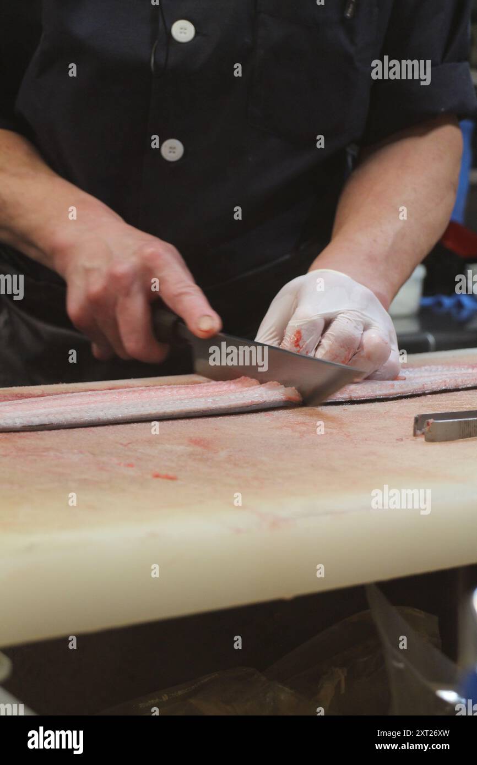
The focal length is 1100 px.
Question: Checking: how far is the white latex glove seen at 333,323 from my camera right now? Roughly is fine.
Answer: 957 millimeters.

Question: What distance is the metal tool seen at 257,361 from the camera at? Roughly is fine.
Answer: 891 millimeters.

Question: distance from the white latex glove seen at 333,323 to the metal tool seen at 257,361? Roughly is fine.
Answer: 100 millimeters.

